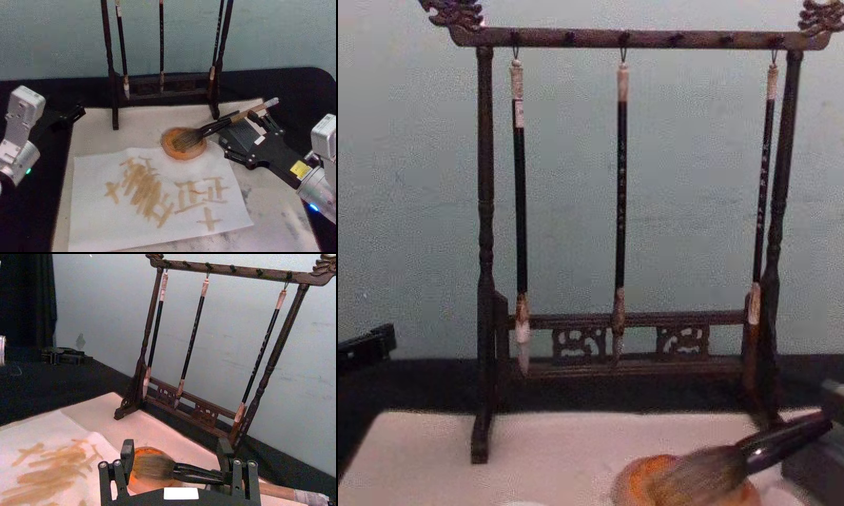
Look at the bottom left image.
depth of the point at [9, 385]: 0.534 m
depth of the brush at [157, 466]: 0.316 m
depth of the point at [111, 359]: 0.782 m
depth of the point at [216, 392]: 0.557 m
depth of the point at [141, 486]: 0.304 m
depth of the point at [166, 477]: 0.307 m
